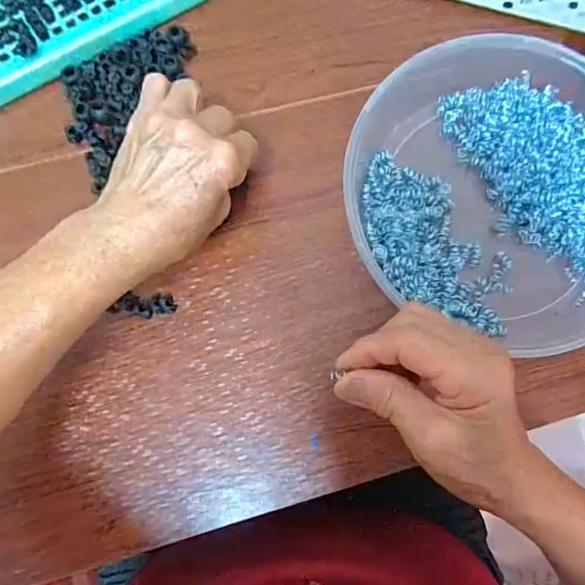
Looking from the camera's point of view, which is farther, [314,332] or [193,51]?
[193,51]

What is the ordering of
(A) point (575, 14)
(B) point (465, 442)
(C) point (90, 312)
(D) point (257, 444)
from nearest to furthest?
(B) point (465, 442), (C) point (90, 312), (D) point (257, 444), (A) point (575, 14)

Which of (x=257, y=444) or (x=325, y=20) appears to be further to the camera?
(x=325, y=20)

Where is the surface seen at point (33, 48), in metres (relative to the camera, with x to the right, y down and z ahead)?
(-0.188, -0.179, 0.383)

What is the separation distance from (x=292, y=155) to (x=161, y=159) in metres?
0.12

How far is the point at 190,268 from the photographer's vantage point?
349 mm

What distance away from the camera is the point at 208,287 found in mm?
349

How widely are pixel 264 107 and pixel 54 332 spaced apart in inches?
9.12

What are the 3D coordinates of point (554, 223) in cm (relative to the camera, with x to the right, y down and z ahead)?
(19.2, -5.1, 32.4)

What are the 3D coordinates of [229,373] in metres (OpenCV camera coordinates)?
(-0.044, 0.059, 0.337)

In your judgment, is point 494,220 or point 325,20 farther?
point 325,20

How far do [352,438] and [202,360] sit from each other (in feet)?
0.40

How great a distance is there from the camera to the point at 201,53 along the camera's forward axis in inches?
15.29

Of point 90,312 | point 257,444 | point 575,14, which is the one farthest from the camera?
point 575,14

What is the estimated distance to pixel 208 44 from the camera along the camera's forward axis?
1.283 feet

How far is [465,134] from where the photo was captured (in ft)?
1.16

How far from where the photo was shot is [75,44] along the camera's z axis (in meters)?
0.38

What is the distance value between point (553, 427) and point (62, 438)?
100.0 centimetres

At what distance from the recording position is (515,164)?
33.4 centimetres

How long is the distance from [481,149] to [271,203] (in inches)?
6.50

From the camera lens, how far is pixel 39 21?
0.39 m

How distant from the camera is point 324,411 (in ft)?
1.06

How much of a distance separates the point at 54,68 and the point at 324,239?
0.24 meters
